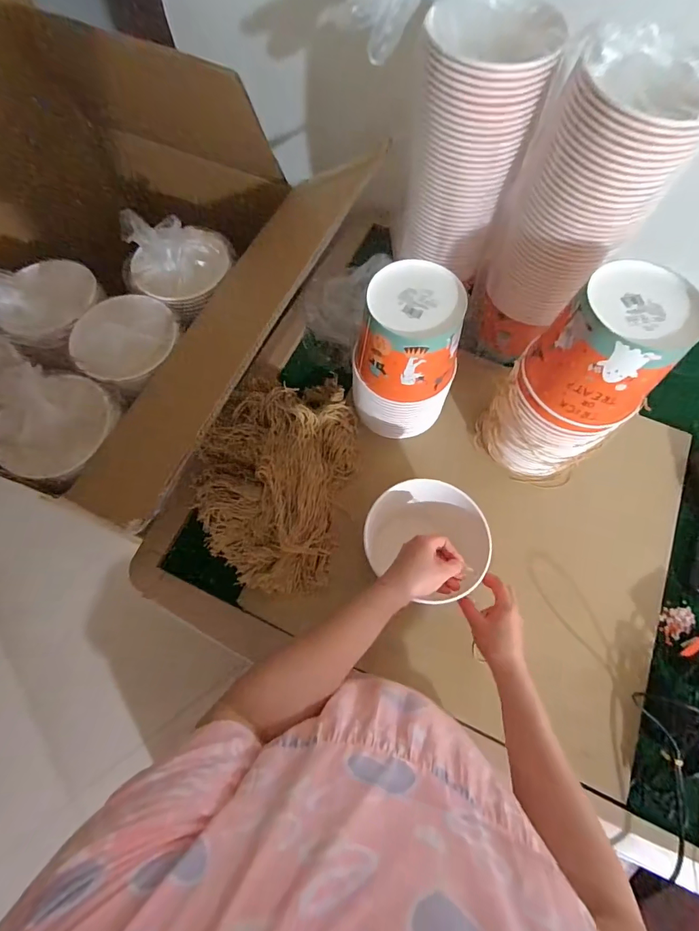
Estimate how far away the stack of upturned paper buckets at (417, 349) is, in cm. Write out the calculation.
Edges: (426, 260), (388, 438)
Real size ≈ 28.3 cm
Size in pixels = sqrt((426 - 388)^2 + (438 - 260)^2) = 182 px
Focal length ≈ 420 px
Distance = focal length * real size / size in pixels = 420 * 28.3 / 182 = 65.3 cm
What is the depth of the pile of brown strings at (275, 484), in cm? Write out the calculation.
Edges: (275, 378), (275, 594)
Real size ≈ 35.3 cm
Size in pixels = 594 - 378 = 216 px
Distance = focal length * real size / size in pixels = 420 * 35.3 / 216 = 68.6 cm
